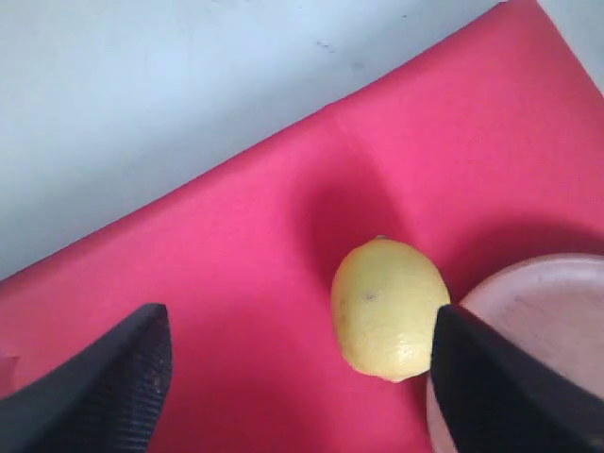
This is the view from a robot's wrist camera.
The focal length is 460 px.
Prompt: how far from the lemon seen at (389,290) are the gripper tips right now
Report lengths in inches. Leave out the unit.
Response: 3.7

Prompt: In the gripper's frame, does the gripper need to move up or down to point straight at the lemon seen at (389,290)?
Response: down

